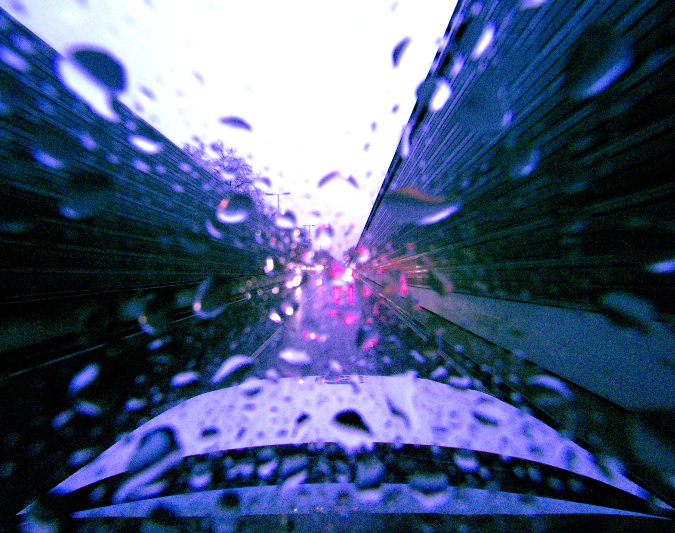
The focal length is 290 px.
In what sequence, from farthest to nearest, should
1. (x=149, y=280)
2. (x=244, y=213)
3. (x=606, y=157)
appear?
(x=244, y=213) > (x=149, y=280) > (x=606, y=157)

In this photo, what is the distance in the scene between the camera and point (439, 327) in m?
6.59

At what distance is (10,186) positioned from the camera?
5.09 metres

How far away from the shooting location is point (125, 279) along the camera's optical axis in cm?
772

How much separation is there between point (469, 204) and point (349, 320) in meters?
4.35

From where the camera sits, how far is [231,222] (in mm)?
15402

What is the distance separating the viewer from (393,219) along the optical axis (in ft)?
46.7

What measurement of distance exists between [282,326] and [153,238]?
5055 mm

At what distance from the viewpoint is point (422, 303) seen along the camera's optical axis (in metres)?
9.39

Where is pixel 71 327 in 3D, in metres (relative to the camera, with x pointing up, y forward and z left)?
(-1.24, 5.95, 5.45)

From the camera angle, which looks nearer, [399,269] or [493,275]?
[493,275]

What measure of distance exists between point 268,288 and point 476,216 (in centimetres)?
1615

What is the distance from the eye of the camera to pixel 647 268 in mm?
2445

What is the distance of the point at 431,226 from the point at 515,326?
4352 millimetres

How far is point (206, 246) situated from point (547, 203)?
39.0 feet

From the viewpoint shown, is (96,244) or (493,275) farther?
(96,244)

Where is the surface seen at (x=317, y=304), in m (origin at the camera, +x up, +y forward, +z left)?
(-1.51, 11.61, 0.81)

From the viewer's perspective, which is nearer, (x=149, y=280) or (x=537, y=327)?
(x=537, y=327)

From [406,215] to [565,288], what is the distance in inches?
328

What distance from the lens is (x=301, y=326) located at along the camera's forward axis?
7.37m

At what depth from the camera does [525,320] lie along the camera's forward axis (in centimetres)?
406

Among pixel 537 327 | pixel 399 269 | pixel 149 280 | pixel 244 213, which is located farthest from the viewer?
pixel 244 213

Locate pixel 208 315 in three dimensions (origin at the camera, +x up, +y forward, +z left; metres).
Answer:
(-2.01, 12.06, 5.34)
